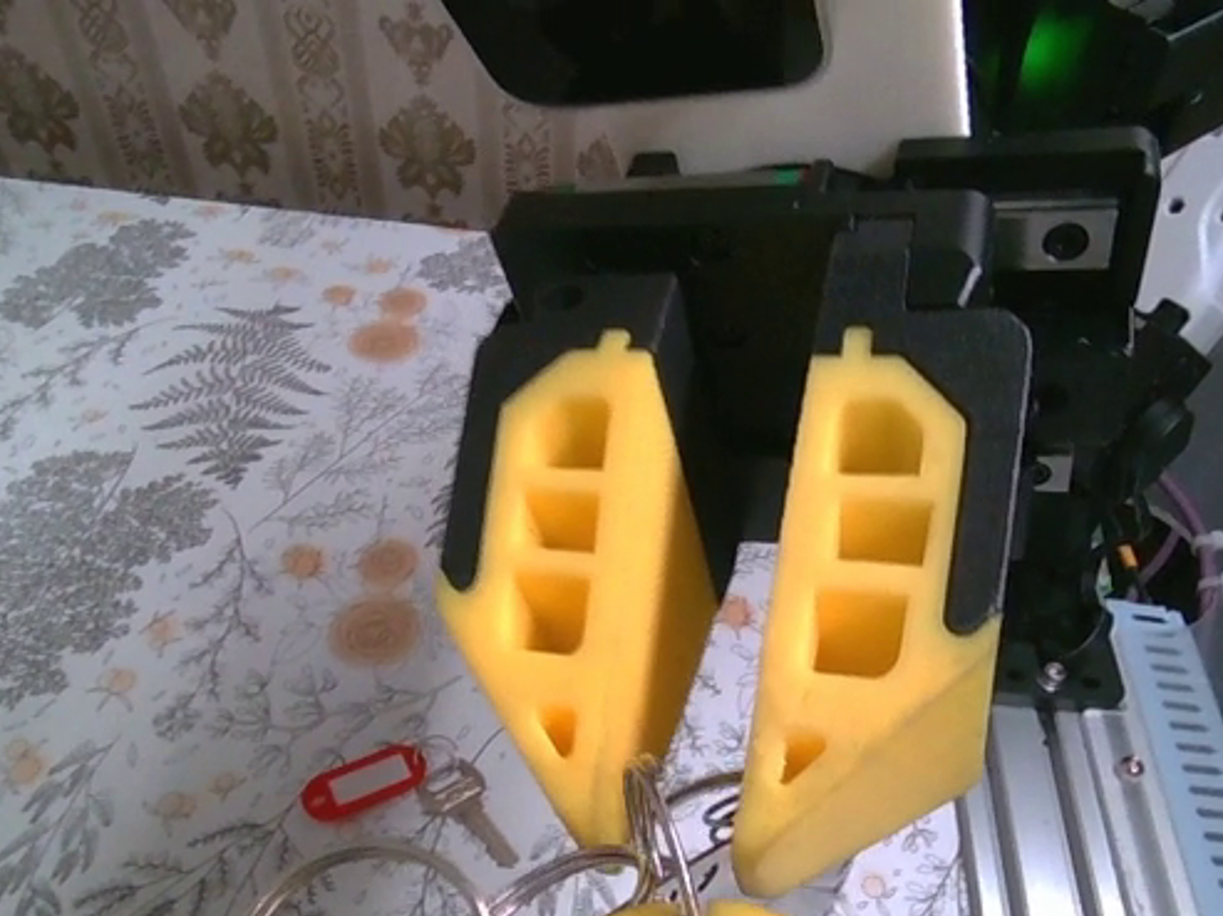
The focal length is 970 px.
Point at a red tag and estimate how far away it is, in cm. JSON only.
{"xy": [393, 770], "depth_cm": 38.5}
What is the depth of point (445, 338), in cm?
57.4
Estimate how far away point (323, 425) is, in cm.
51.5
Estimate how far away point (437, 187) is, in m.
0.702
